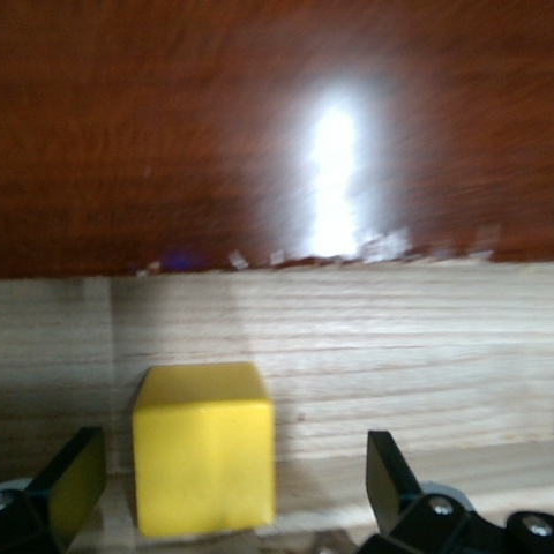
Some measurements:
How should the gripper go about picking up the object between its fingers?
Close evenly on opposite sides, then lift.

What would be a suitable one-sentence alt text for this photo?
A yellow block sits in a pale wooden space between black gripper fingers, below a glossy reddish-brown wood surface.

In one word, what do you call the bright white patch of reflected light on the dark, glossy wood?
Glare

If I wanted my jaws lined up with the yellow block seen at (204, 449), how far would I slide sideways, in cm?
Left 1.1cm

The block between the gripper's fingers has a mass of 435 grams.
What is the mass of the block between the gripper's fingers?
The block has a mass of 435 grams.

